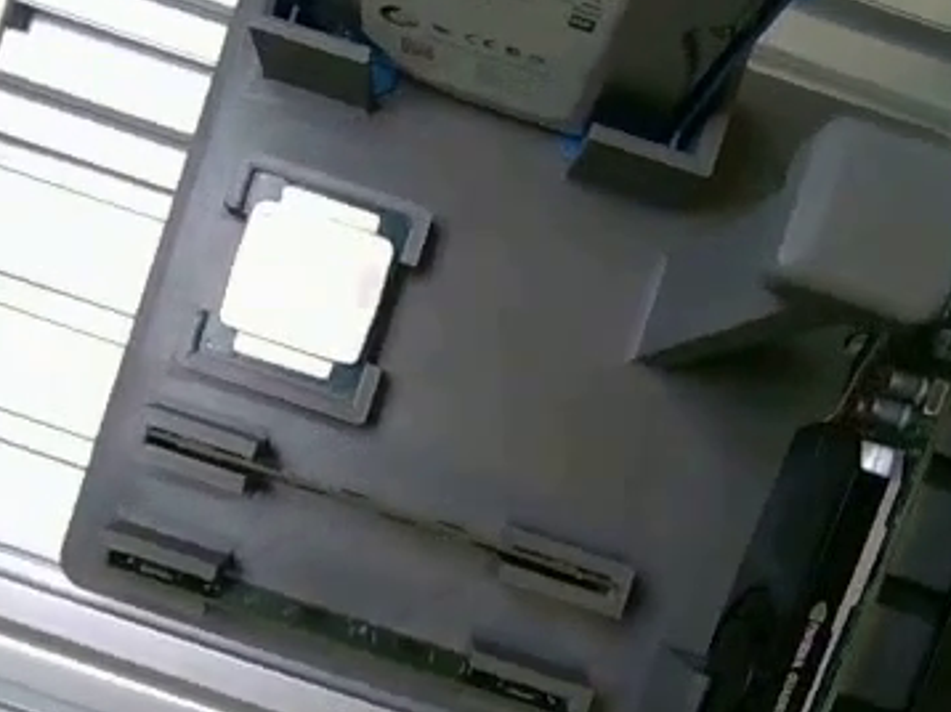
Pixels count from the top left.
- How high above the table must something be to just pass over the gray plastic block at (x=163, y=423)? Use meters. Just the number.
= 0.037
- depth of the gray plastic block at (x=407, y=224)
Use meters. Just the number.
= 0.298
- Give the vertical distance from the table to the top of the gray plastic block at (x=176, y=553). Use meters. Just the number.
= 0.031
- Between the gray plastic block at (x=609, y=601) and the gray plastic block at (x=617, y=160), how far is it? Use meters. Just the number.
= 0.119
